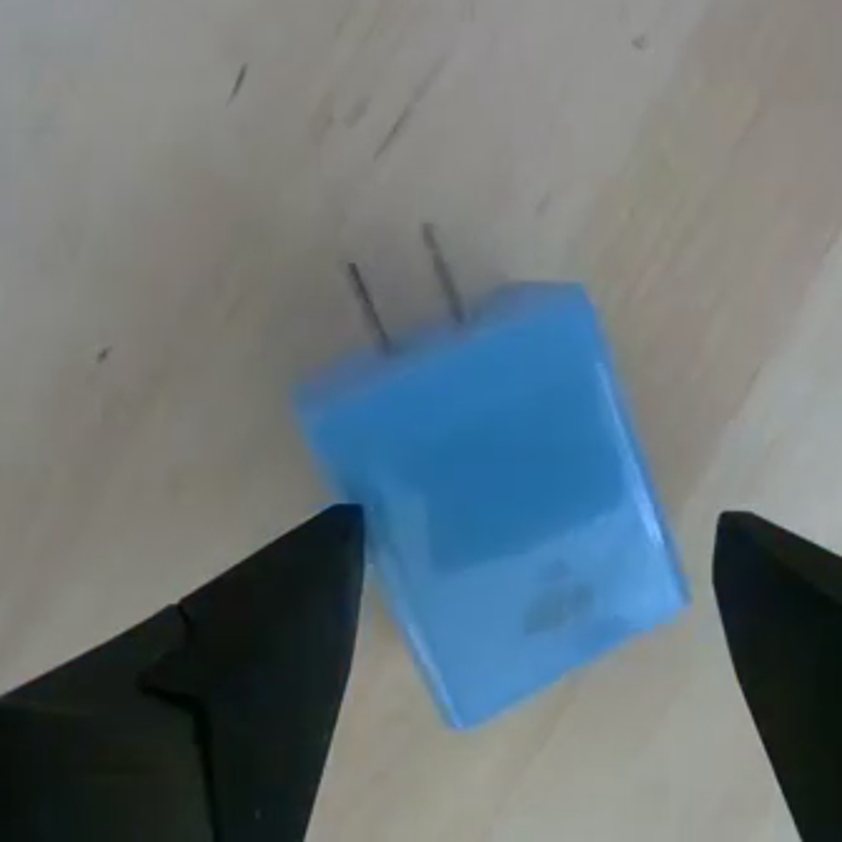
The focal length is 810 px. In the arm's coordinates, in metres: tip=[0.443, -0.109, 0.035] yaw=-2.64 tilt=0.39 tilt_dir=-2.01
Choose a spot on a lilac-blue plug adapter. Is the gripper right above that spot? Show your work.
Lilac-blue plug adapter: pixel (494, 499)
Where the gripper would land: (513, 527)
Gap right in the image ≈ -0.002 m
Gap up in the image ≈ 0.005 m
Image right, in the arm's axes = (cos(yaw), sin(yaw)) = (cos(-2.64), sin(-2.64)) = (-0.877, -0.481)
Image up, in the arm's axes = (-sin(yaw), cos(yaw)) = (0.481, -0.877)
Move = gap right × image right + gap up × image up = -0.002 × (-0.877, -0.481) + 0.005 × (0.481, -0.877) = (0.004, -0.003) m
Target = tip + move = (0.443, -0.109) + (0.004, -0.003) = (0.447, -0.112) m
Distance to move = √(0.004² + (-0.003)²) = 0.005 m
Lined up (within 0.02 m)? 0.005 < 0.02, so yes
